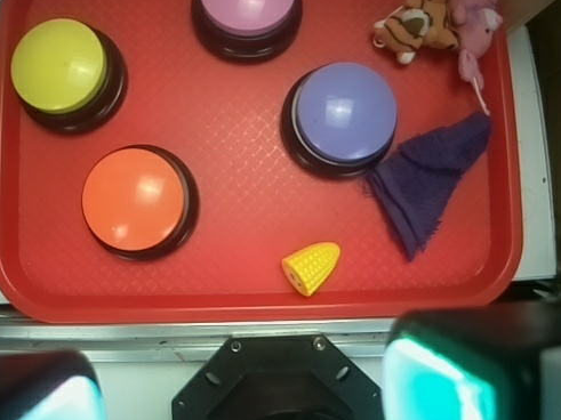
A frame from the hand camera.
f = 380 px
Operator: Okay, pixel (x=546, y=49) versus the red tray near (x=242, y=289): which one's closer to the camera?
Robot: the red tray near (x=242, y=289)
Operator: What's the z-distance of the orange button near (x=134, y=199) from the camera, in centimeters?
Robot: 24.3 centimeters
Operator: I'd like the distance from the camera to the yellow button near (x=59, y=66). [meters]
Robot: 0.248 meters
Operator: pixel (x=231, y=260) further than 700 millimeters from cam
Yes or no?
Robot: no
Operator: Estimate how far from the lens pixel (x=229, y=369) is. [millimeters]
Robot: 249 millimeters
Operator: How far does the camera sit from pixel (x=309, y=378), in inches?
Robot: 9.4 inches
